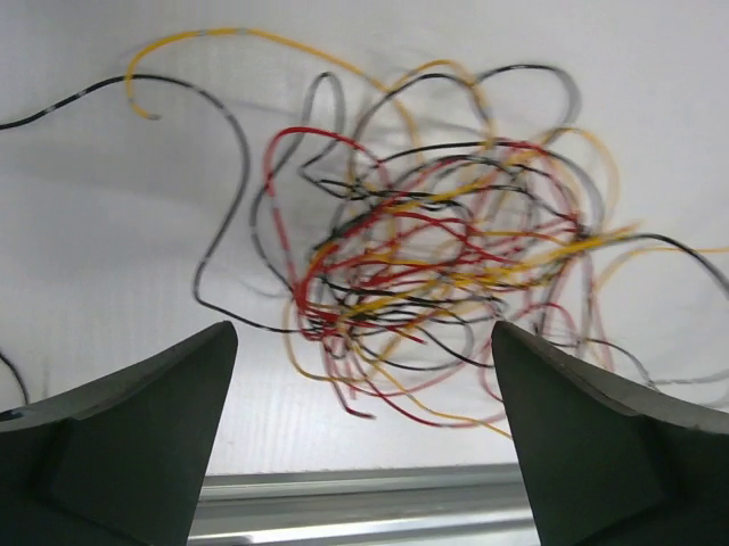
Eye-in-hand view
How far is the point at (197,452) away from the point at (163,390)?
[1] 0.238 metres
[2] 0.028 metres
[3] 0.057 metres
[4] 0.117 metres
2
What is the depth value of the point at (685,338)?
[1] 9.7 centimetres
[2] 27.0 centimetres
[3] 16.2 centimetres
2
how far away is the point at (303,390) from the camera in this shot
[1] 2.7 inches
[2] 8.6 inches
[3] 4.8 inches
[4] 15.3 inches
2
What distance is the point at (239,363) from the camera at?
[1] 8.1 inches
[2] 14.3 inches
1
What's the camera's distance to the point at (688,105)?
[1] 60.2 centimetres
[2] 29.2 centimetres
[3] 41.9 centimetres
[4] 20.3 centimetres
4
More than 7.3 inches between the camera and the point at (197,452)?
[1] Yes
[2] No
2
